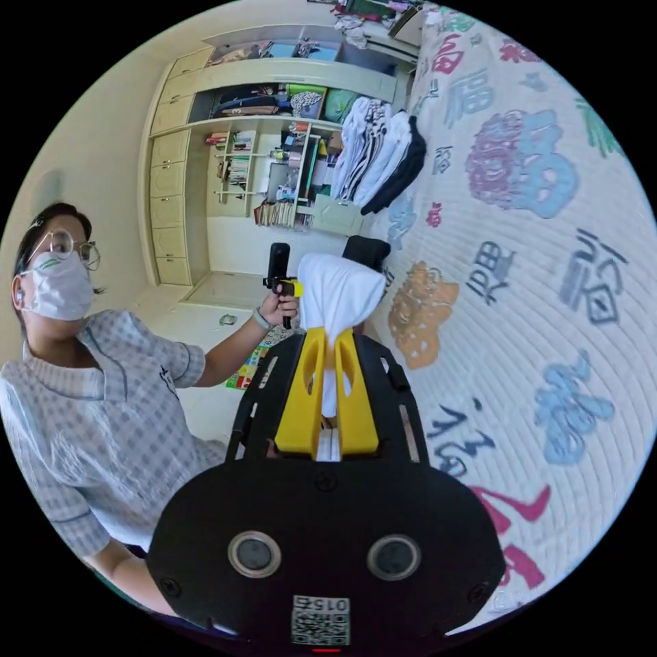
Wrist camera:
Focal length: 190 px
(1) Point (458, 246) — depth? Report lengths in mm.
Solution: Around 245 mm.
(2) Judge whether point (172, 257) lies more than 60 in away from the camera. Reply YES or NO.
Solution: YES
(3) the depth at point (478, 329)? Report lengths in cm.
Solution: Roughly 20.6 cm from the viewpoint.
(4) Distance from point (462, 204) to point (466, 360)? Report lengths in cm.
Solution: About 24.9 cm.
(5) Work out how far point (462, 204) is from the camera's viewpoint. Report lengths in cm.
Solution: 22.3 cm or so.
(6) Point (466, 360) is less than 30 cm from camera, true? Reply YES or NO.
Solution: YES
